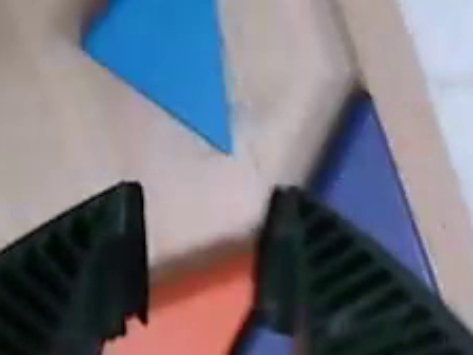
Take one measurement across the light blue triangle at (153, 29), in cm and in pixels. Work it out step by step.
True span ≈ 2.4 cm
Endpoints: (80, 37), (221, 22)
Span in pixels = √((221 - 80)² + (37 - 22)²) = 142 px
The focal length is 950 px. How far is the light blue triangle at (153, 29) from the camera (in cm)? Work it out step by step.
Distance from the camera = focal length × true span / span in pixels = 950 × 2.4 / 142 = 16.1 cm
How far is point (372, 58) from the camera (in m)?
0.17
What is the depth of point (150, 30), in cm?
16.2
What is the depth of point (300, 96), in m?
0.17
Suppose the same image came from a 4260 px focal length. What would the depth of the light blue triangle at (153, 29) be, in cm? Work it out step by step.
Distance from the camera = focal length × true span / span in pixels = 4260 × 2.4 / 142 = 72.0 cm
